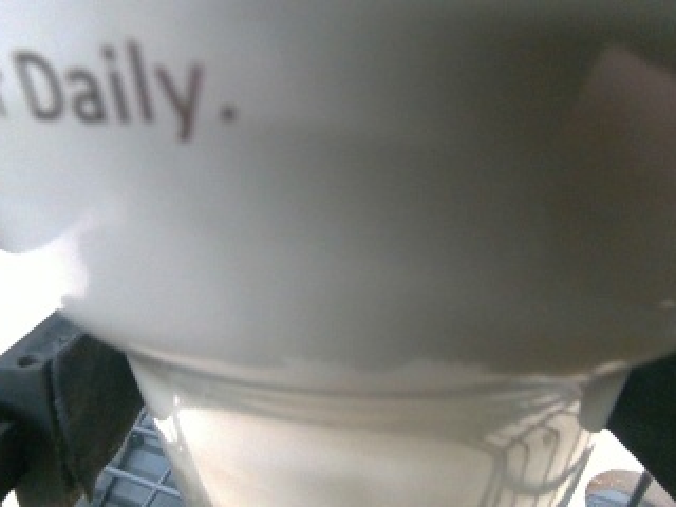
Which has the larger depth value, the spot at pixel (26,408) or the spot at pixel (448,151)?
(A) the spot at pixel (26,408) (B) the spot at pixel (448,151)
(A) the spot at pixel (26,408)
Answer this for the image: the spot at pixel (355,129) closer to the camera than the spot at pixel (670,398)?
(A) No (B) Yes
(B) Yes
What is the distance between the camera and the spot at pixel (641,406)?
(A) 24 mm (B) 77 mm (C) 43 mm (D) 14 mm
(B) 77 mm
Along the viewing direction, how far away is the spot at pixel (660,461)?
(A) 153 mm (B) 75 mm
(B) 75 mm
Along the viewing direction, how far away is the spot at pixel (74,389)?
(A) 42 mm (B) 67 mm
(B) 67 mm
